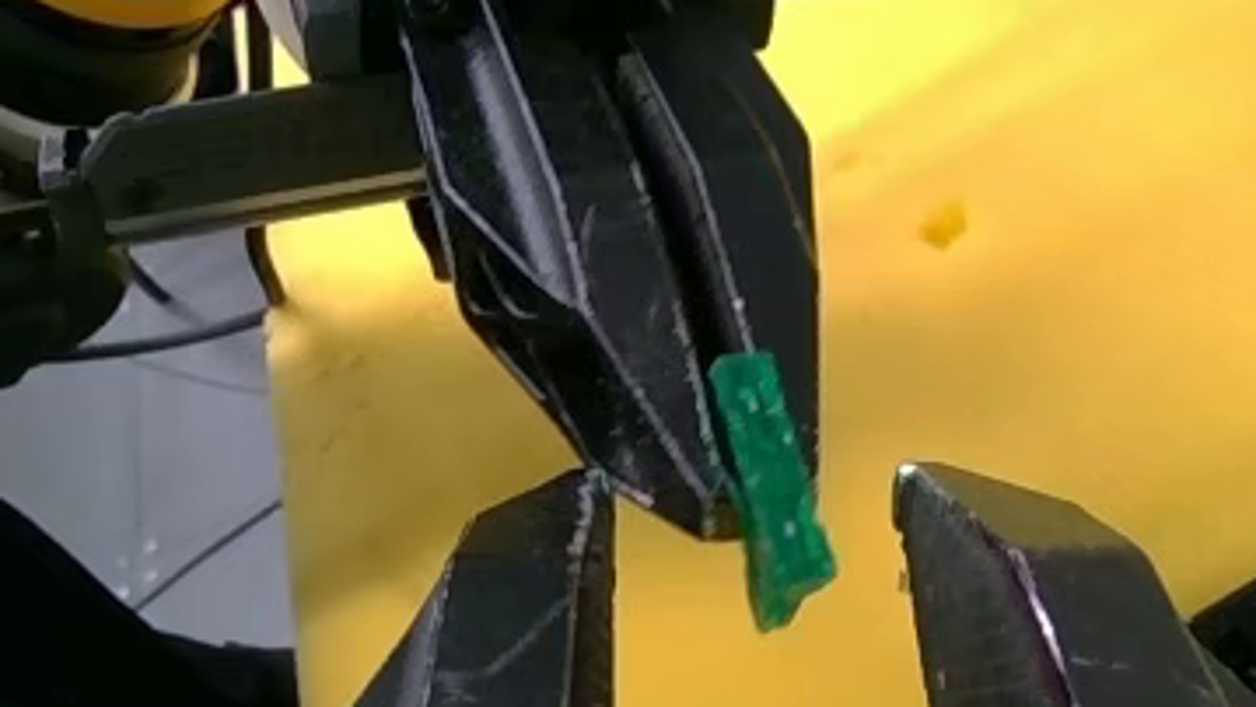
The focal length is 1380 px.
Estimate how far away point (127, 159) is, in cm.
15.9
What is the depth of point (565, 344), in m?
0.116
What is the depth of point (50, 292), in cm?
31.8
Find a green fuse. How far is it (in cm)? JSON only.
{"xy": [767, 502], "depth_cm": 9.9}
